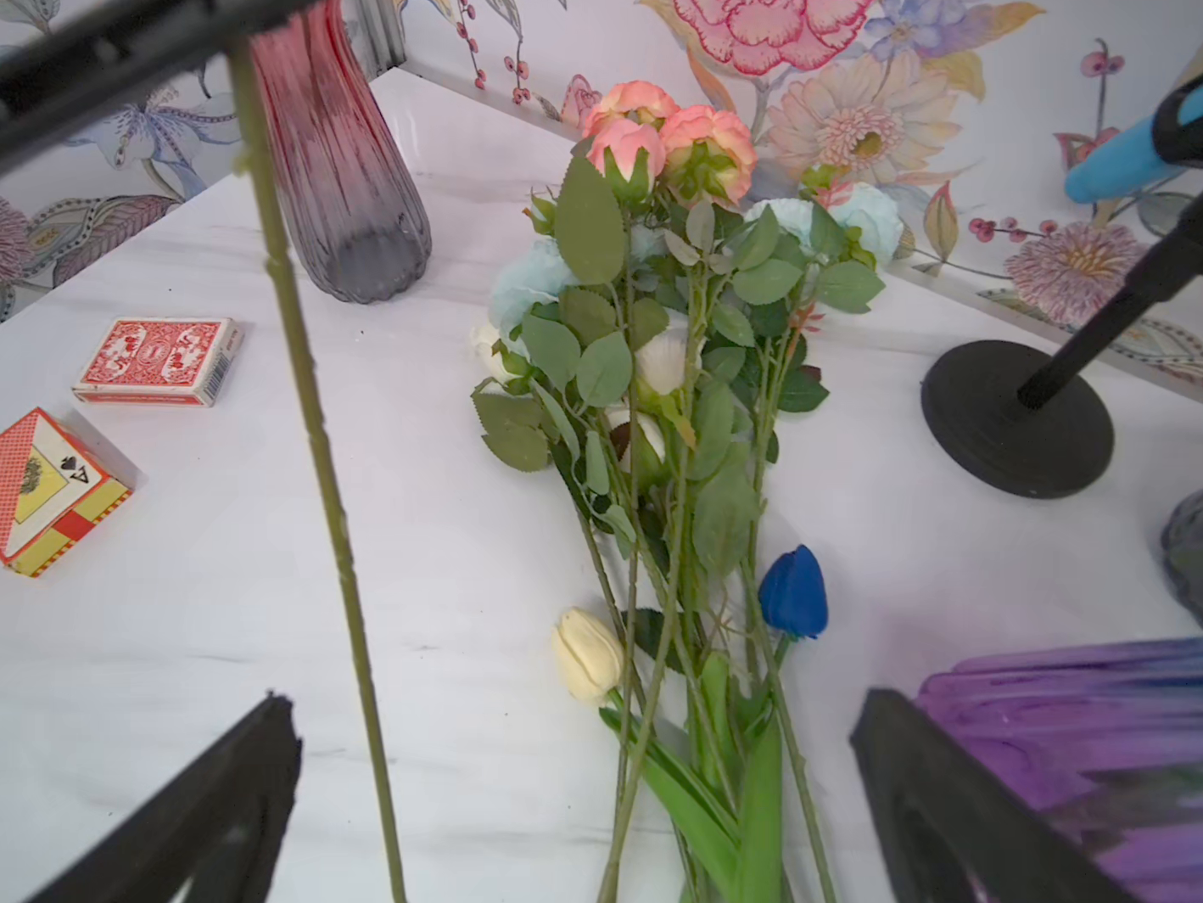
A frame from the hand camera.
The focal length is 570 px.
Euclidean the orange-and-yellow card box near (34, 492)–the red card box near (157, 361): 105 mm
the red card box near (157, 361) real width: 67 mm
